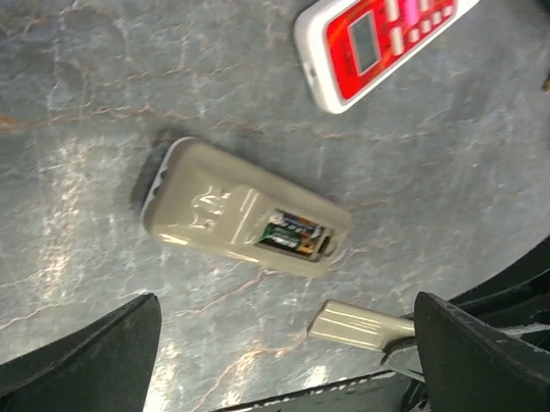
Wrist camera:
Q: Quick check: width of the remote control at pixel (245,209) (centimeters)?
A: 4.7
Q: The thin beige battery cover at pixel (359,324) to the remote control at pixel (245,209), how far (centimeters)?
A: 7.8
